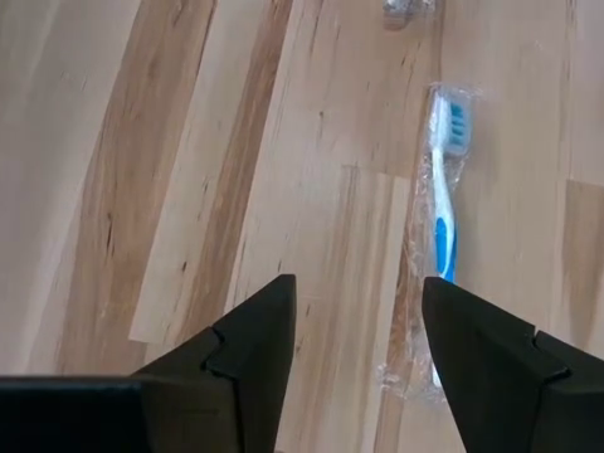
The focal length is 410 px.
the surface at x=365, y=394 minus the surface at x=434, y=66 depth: -1.6 inches
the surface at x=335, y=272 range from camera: 8.6 inches
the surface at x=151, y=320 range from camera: 8.3 inches
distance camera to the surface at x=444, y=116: 9.1 inches
